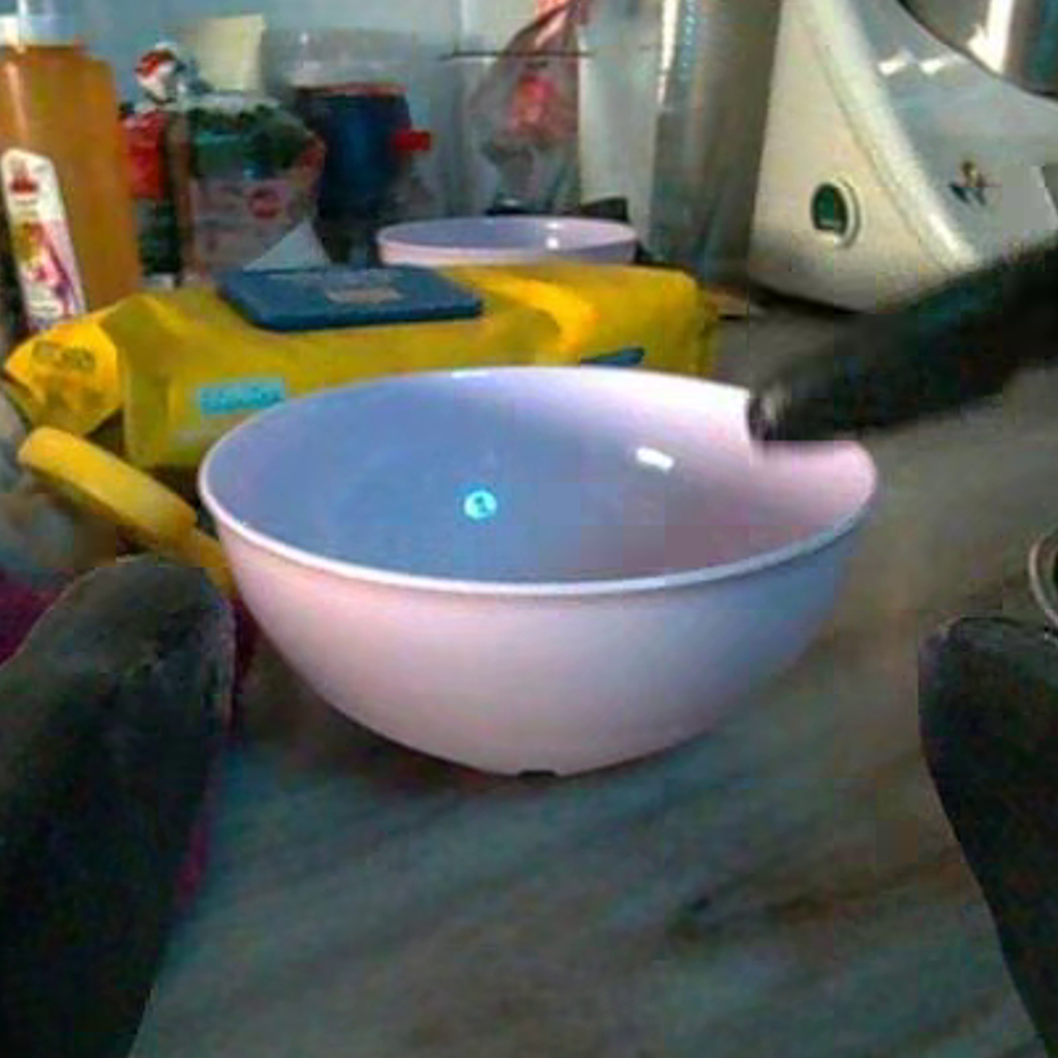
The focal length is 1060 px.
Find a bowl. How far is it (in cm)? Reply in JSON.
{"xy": [539, 555], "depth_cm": 28.3}
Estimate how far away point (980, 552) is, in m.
0.330
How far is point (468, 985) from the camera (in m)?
0.179
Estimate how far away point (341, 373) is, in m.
0.352
